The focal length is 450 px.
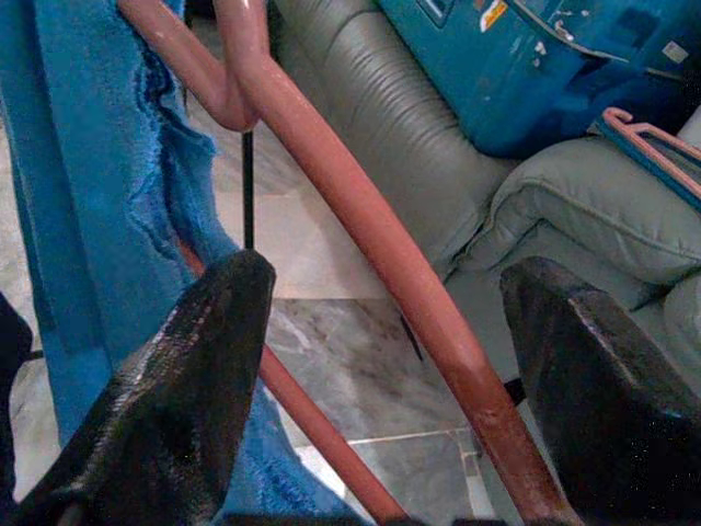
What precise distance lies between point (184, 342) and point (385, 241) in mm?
39

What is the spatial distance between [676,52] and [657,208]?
0.733 ft

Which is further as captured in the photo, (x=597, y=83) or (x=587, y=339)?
(x=597, y=83)

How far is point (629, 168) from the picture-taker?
469 mm

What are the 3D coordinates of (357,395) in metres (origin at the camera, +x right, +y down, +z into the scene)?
(0.016, 0.237, 0.785)

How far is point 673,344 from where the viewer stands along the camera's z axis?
434mm

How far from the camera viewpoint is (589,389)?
6.8 cm

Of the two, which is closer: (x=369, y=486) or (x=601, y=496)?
(x=601, y=496)

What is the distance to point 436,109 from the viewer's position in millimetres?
673

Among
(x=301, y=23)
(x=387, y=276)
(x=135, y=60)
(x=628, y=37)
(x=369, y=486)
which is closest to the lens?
(x=387, y=276)

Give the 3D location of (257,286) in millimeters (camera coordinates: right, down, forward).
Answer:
(-19, 5, 95)

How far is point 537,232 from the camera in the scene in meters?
0.56

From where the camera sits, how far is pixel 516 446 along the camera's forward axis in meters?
0.08

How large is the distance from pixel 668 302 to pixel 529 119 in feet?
0.89

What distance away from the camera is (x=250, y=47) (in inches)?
3.53

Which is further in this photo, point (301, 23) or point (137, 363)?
point (301, 23)

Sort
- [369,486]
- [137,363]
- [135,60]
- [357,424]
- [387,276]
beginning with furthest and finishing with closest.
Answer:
[357,424] > [369,486] > [135,60] > [387,276] > [137,363]

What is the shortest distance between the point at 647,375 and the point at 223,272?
0.07m

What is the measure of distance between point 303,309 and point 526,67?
0.55 m

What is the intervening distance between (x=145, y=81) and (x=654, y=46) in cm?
59.4

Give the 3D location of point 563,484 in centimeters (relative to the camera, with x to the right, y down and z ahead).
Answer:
(3.8, 4.0, 7.9)

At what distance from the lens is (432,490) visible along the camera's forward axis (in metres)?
0.72

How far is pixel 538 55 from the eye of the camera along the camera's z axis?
20.20 inches
